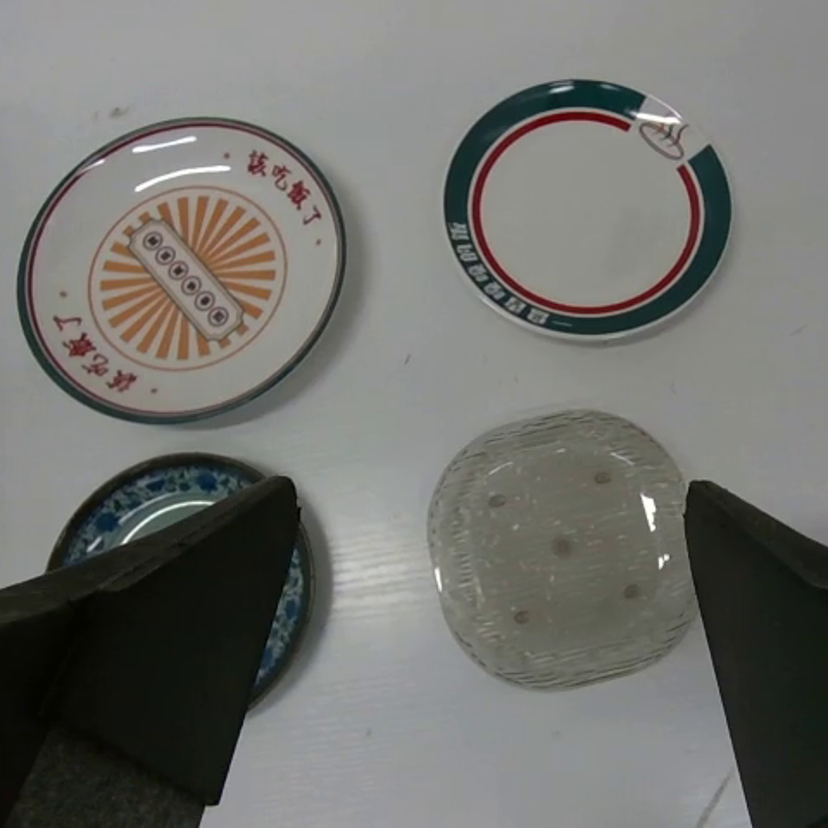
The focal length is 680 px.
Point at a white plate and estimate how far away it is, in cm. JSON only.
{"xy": [181, 263], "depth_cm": 42.6}
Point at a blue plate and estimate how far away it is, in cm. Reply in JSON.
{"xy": [171, 487], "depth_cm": 38.7}
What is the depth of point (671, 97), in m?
0.45
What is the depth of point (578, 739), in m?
0.36
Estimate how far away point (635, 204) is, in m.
0.43
